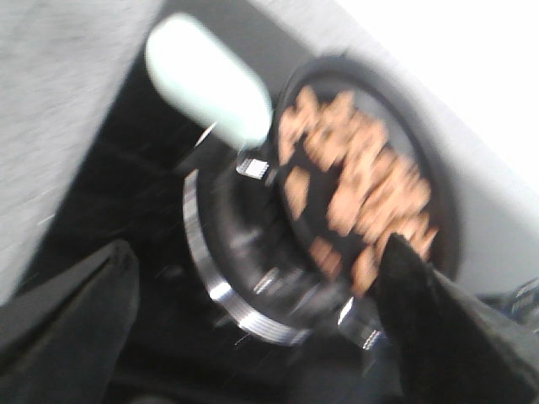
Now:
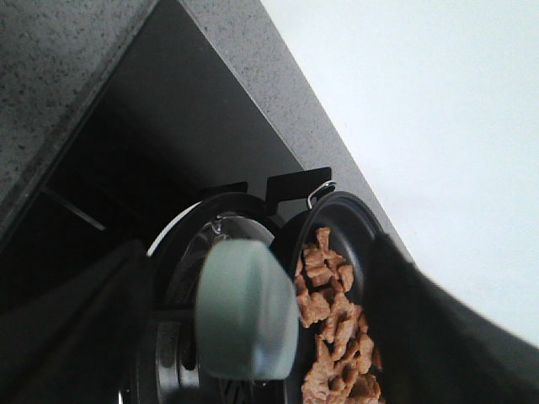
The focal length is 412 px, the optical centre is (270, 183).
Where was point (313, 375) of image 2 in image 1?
[345, 197]
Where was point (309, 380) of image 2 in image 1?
[341, 200]
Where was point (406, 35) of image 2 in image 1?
out of view
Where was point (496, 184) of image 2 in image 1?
out of view
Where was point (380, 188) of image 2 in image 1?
[459, 96]
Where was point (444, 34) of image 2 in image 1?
out of view
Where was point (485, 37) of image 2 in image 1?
out of view
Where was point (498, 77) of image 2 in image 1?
out of view
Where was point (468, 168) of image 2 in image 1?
out of view
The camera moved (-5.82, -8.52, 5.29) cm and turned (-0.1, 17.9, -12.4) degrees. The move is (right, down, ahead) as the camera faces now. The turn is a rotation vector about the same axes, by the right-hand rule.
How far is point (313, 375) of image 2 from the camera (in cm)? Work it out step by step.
Match in image 1: (345, 197)
Lens distortion: small
Without the rotation = (345, 197) rotated by (0.1, -17.9, 12.4) degrees = (211, 198)
Parallax in y = 198 - 375 = -177 px
Pixels from centre = 198 - 183 = 15 px
Depth = (focal length * move down - pixels from centre * move ahead) / parallax = (412 * (-8.52) - 15 * 5.29) / (-177) = (-3510.24 - 79.35) / (-177) = -3589.59 / (-177) = 20.3 cm
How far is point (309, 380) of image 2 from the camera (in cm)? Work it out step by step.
Match in image 1: (341, 200)
Lens distortion: small
Without the rotation = (341, 200) rotated by (0.1, -17.9, 12.4) degrees = (207, 200)
Parallax in y = 200 - 380 = -180 px
Pixels from centre = 200 - 183 = 17 px
Depth = (focal length * move down - pixels from centre * move ahead) / parallax = (412 * (-8.52) - 17 * 5.29) / (-180) = (-3510.24 - 89.93) / (-180) = -3600.17 / (-180) = 20.0 cm
